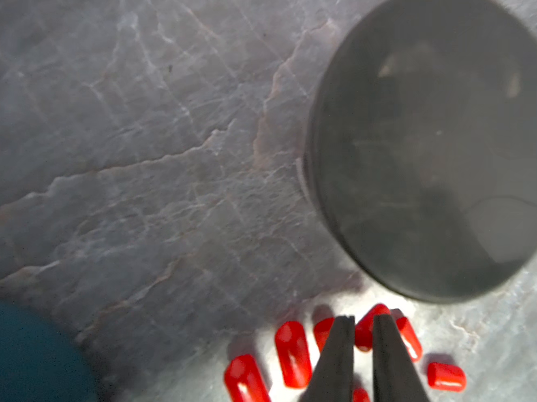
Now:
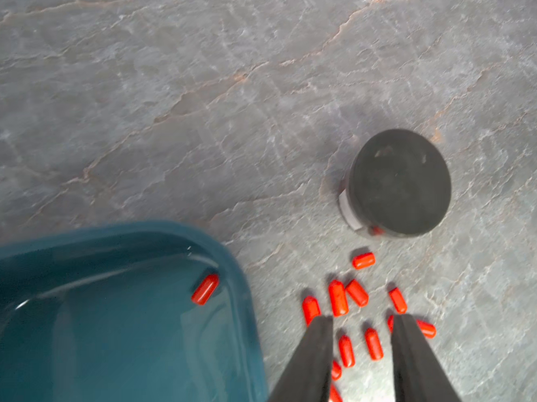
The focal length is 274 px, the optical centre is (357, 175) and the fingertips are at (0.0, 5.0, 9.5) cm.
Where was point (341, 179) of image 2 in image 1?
[302, 122]
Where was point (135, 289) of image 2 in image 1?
out of view
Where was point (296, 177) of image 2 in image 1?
[200, 116]
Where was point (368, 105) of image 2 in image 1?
out of view
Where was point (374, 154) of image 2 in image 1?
[378, 68]
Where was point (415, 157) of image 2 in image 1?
[494, 76]
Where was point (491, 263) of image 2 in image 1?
out of view
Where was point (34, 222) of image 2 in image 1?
out of view
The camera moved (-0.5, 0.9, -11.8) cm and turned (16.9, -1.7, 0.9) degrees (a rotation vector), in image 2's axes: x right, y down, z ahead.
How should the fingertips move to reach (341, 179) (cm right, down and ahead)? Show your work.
In image 1: (302, 122)
Lens distortion: small
Without the rotation = (302, 122) rotated by (-16.9, 1.7, -0.9) degrees = (311, 204)
Disparity in x = 311 − 341 = -30 px
Pixels from centre = 311 − 357 = -46 px
Depth = (focal length × move right − pixels from centre × move ahead) / disparity = (274 × (-0.5) − (-46) × (-11.8)) / (-30) = (-137 − 542.8) / (-30) = -679.8 / (-30) = 22.7 cm
Right of the camera = (x − centre x) × depth / focal length = (341 − 357) × 22.7 / 274 = -1.3 cm
Down from the camera = (y − centre y) × depth / focal length = (179 − 175) × 22.7 / 274 = 0.3 cm
From the fingertips = (right, down, depth) − fingertips = (-1.3, 0.3, 22.7) − (0.0, 5.0, 9.5) = (-1.3, -4.7, 13.2) cm
Between the fingers? no
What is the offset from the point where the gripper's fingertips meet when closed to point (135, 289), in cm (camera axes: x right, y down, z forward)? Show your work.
In image 1: out of view, so can't triangulate
Depth ≈ 17.7 cm
Right of the camera ≈ -14.4 cm
Down from the camera ≈ 6.9 cm
From the fingertips = (right, down, depth) − fingertips = (-14.4, 6.9, 17.7) − (0.0, 5.0, 9.5) = (-14.4, 1.9, 8.2) cm
Between the fingers? no
